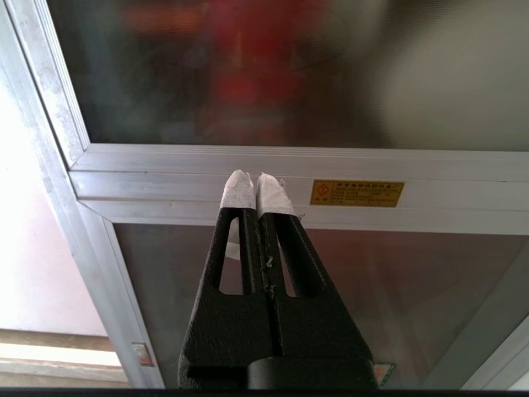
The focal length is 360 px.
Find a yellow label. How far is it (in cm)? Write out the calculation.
Position in the image: (357, 193)
Edge pixels: (312, 191), (400, 194)
Size in the image = √((400 − 312)² + (194 − 191)²) = 88 px
Real size ≈ 9.0 cm
Distance from the camera = focal length × real size ÷ size in the image = 360 × 9.0 ÷ 88 = 36.8 cm
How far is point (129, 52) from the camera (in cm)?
31.0
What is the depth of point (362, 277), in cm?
46.1
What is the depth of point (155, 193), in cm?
40.3
